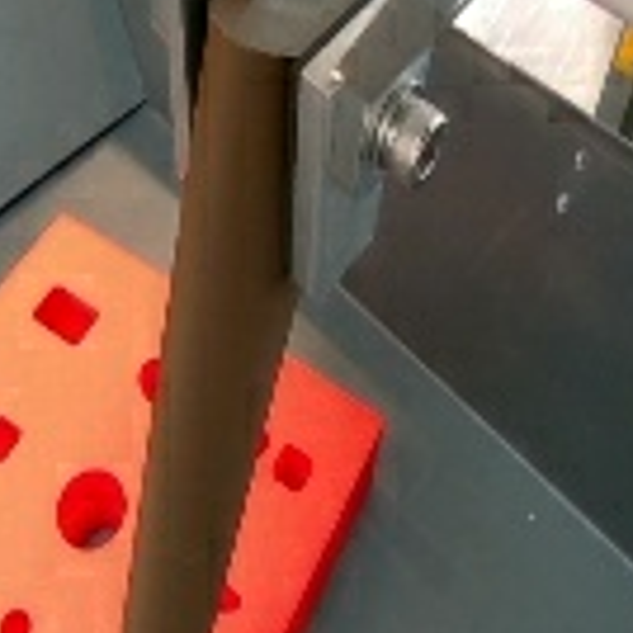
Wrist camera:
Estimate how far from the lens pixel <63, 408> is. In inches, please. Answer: Close to 15.3 inches.
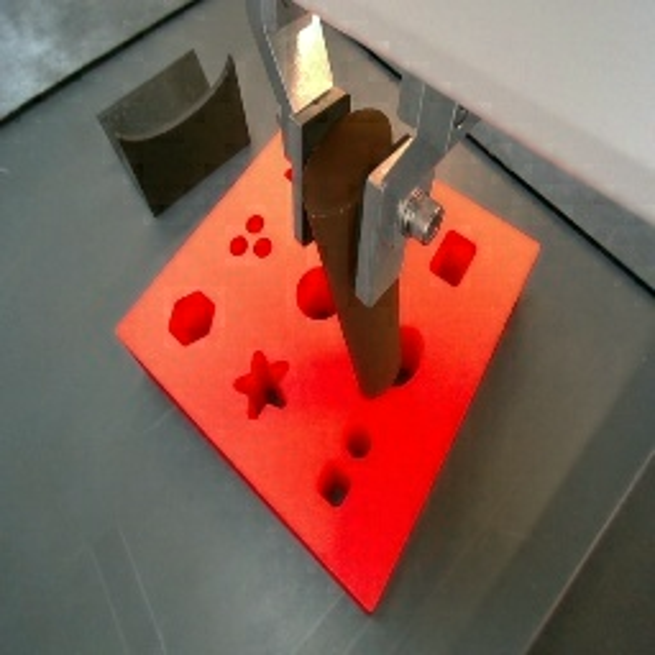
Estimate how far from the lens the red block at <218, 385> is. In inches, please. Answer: Close to 10.7 inches.
